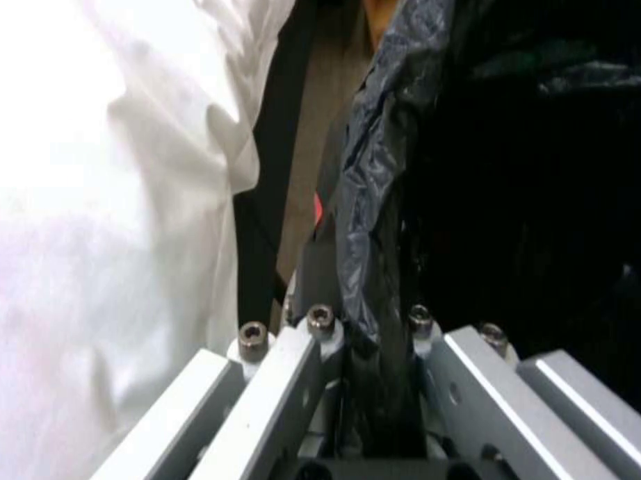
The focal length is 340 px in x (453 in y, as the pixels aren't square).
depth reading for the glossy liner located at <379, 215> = 4.0 inches
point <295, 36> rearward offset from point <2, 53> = 19.4 inches
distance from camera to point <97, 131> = 6.6 inches
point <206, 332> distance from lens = 9.0 inches
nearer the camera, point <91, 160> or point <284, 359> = point <284, 359>
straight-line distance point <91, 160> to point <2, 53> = 1.8 inches
